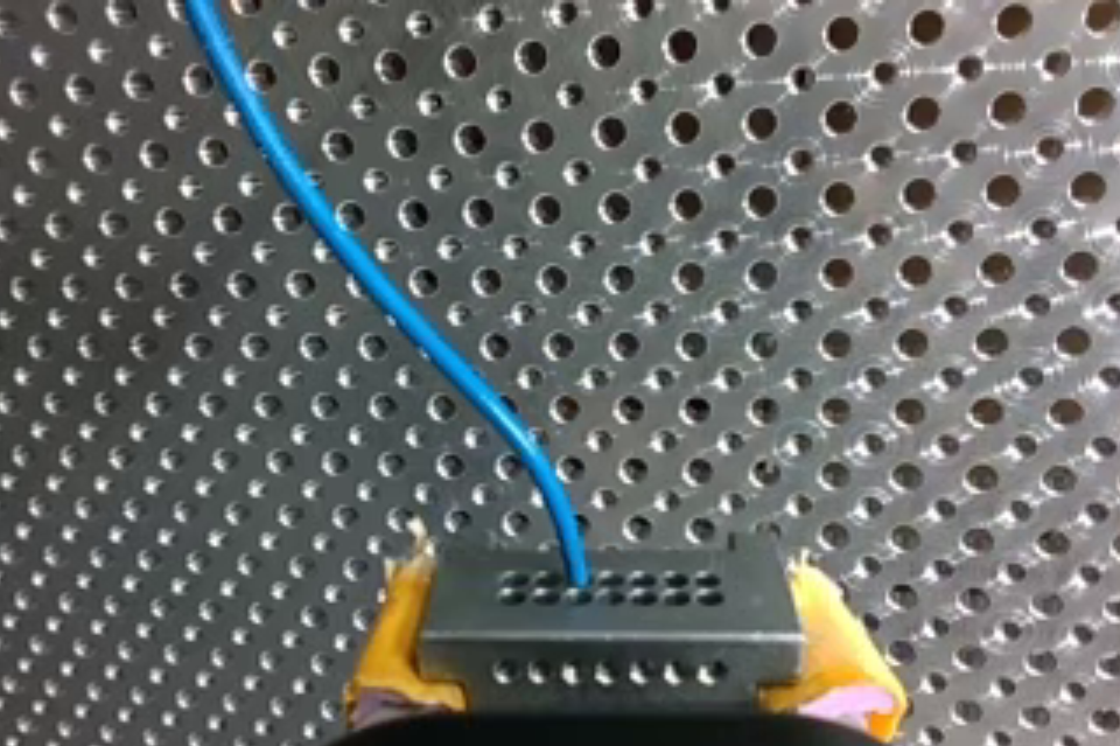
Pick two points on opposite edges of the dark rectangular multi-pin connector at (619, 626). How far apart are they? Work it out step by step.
Real size ≈ 4.0 cm
Edge pixels: (421, 631), (795, 622)
Size in pixels = √((795 - 421)² + (631 - 622)²) = 374 px
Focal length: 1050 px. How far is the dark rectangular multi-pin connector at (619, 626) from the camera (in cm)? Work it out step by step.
Depth = focal length · real size / size in pixels = 1050 · 4.0 / 374 = 11.2 cm
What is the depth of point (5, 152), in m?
0.328
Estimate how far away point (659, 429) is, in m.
0.315
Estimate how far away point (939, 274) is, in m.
0.280
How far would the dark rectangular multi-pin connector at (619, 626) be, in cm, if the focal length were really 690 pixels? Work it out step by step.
Depth = focal length · real size / size in pixels = 690 · 4.0 / 374 = 7.4 cm
